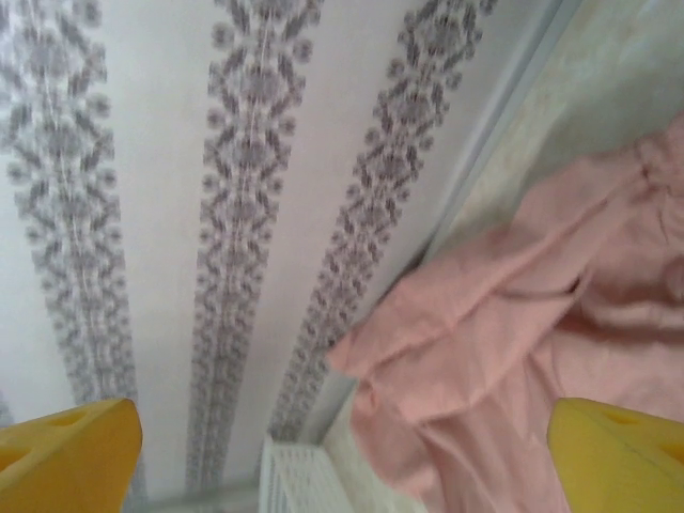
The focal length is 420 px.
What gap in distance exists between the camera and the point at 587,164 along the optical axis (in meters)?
0.224

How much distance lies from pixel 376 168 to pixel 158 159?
0.188m

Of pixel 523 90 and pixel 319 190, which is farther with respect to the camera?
pixel 319 190

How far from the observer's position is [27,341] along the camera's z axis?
0.418 metres

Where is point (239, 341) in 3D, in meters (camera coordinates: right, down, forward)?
(-0.128, 0.101, 0.526)

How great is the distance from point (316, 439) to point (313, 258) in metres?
0.470

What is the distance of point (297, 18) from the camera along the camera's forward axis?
0.284 meters

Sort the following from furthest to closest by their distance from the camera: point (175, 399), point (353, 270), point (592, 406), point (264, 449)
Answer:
point (264, 449) → point (175, 399) → point (353, 270) → point (592, 406)

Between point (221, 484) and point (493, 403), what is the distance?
67.9cm

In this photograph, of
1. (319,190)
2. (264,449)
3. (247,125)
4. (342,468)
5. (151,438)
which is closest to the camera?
(247,125)

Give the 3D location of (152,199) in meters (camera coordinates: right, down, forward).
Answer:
(-0.158, -0.051, 0.348)

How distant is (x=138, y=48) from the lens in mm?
268

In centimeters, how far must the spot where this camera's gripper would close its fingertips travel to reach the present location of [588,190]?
19.6

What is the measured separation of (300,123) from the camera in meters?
0.340

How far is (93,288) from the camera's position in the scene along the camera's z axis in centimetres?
39.7

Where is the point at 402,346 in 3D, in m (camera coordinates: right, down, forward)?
(0.064, 0.091, 0.449)

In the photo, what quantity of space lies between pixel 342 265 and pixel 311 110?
0.193 metres

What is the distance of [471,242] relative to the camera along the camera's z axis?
34.6 centimetres

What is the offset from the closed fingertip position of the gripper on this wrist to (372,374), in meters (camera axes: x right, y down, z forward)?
(0.035, 0.097, 0.397)

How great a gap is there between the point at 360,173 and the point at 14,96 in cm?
26.2

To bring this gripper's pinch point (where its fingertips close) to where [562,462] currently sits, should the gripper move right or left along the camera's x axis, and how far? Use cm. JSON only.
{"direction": "right", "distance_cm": 4.7}

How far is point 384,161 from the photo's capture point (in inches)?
15.41

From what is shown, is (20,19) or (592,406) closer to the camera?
(592,406)

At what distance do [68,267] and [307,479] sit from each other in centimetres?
49.3

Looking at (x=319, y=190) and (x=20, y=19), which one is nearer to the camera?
(x=20, y=19)

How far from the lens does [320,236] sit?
43.8cm

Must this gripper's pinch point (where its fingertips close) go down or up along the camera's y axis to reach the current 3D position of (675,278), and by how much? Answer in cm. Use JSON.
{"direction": "up", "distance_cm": 2.5}
